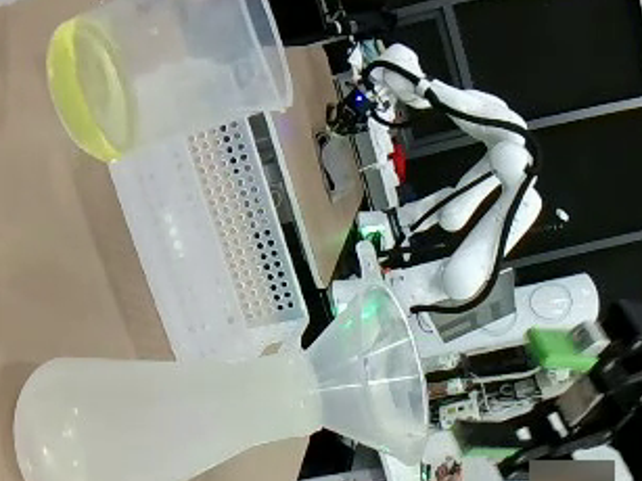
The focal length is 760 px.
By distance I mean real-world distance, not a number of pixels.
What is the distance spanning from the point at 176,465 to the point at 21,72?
0.983ft

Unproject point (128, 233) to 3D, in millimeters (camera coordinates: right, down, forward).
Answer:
(-160, -9, 617)

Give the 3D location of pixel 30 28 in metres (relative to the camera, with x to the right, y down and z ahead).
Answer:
(-0.219, -0.165, 0.532)

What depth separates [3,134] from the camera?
46.5 cm

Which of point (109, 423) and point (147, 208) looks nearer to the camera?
point (109, 423)

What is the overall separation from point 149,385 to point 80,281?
0.497 ft

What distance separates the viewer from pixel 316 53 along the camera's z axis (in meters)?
2.57

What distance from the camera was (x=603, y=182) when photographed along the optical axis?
4316 mm

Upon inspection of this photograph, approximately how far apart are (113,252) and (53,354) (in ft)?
0.46

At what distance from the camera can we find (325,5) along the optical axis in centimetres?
405.0

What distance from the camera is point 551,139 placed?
14.026 ft

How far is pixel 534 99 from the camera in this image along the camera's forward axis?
4225 millimetres

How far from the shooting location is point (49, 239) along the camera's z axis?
49.3cm

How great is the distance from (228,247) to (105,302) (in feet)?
0.94

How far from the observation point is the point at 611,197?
432.8 cm

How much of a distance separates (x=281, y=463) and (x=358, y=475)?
4.302ft

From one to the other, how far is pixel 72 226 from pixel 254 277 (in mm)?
320

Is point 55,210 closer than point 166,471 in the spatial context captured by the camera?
No

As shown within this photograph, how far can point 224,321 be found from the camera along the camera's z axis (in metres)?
0.78

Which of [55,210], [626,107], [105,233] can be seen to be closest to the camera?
[55,210]

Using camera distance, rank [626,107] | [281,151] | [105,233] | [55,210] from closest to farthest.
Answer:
[55,210] → [105,233] → [281,151] → [626,107]

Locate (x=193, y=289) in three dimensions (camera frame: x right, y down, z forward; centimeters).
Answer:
(-12.4, 4.6, 72.6)

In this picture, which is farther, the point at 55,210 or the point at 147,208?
the point at 147,208
